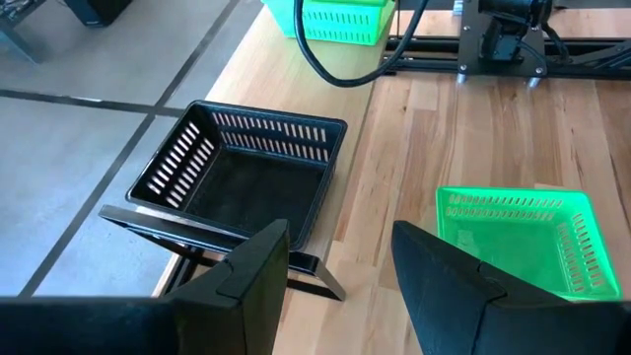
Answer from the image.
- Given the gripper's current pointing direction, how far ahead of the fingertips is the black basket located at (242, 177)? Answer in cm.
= 19.2
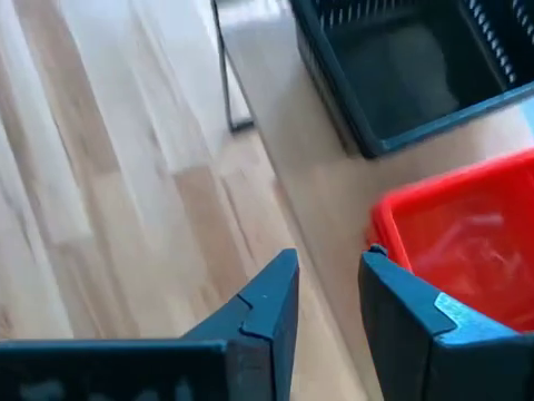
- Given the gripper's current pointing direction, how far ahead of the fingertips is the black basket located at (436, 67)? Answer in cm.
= 18.5
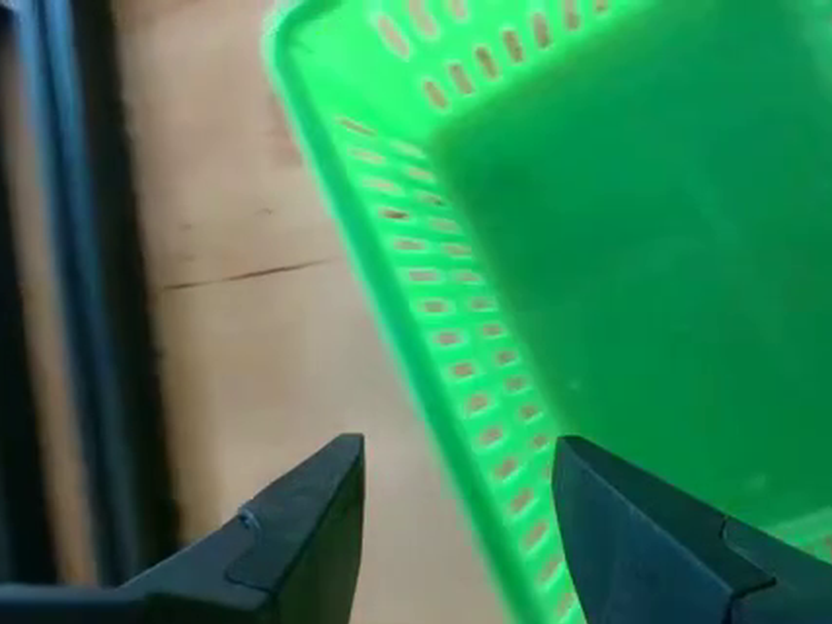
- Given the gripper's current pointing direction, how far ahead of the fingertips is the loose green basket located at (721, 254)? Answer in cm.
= 4.9
